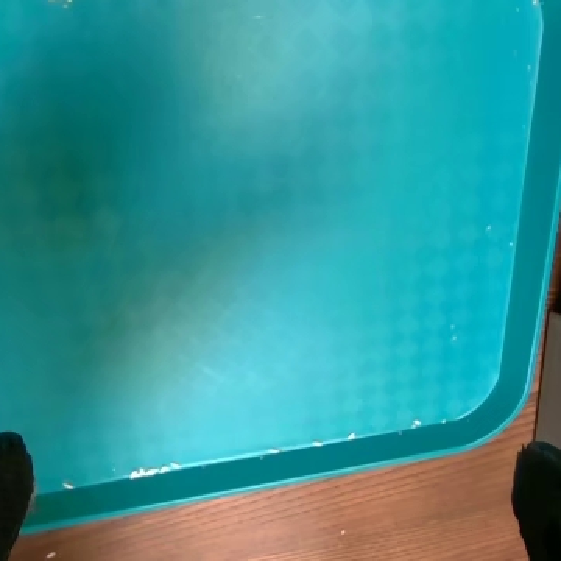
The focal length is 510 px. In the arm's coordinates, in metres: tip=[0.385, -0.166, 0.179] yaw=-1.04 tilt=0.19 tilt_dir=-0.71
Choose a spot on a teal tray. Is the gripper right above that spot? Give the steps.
Teal tray: at (211, 218)
Spot straight below the gripper: (211, 213)
Gap right in the picture ≈ 0.000 m
Gap up in the picture ≈ -0.002 m
Picture right, in the arm's axes = (cos(yaw), sin(yaw)) = (cos(-1.04), sin(-1.04)) = (0.506, -0.862)
Picture up, in the arm's axes = (-sin(yaw), cos(yaw)) = (0.862, 0.506)
Move = gap right × picture right + gap up × picture up = 0.000 × (0.506, -0.862) + (-0.002) × (0.862, 0.506) = (-0.002, -0.001) m
Goal = tip + move = (0.385, -0.166) + (-0.002, -0.001) = (0.383, -0.167) m
Length of the move = √((-0.002)² + (-0.001)²) = 0.002 m
Lined up (within 0.02 m)? 0.002 < 0.02, so yes
